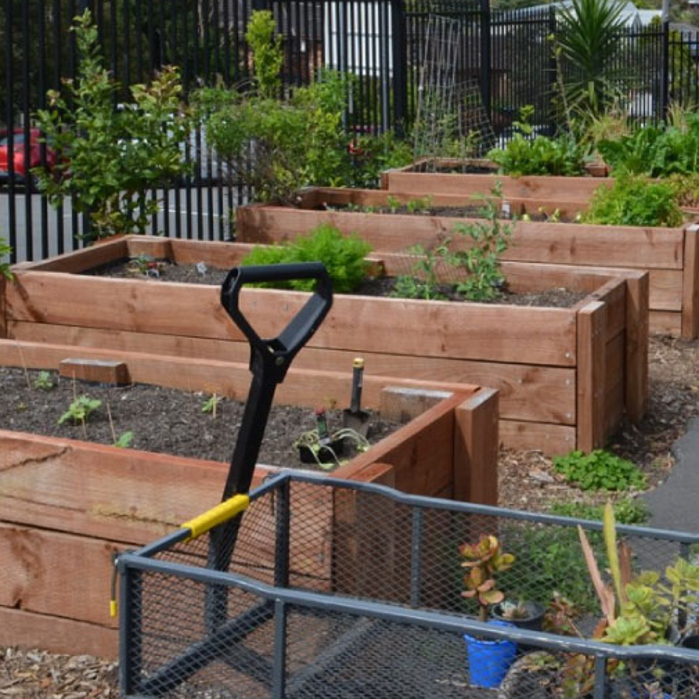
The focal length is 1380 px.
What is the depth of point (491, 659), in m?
2.41
